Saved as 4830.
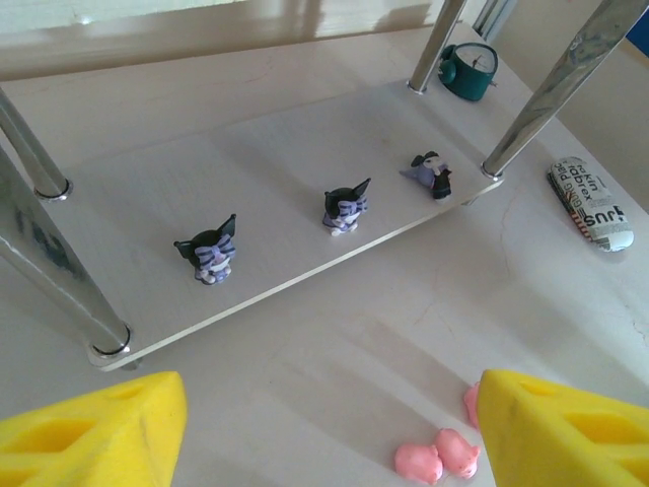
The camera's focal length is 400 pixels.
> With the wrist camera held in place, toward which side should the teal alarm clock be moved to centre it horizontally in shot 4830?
Left
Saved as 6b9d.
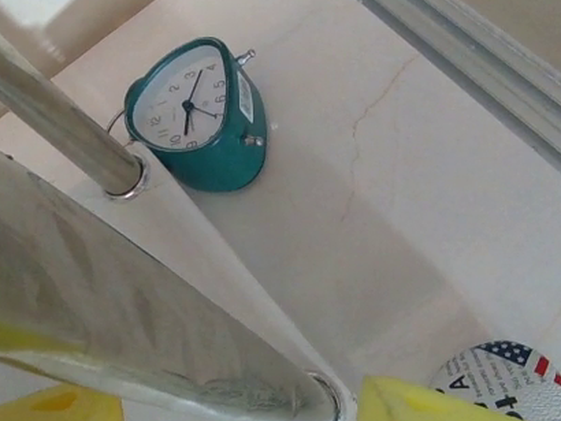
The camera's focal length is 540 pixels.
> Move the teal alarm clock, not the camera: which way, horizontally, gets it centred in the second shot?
Right
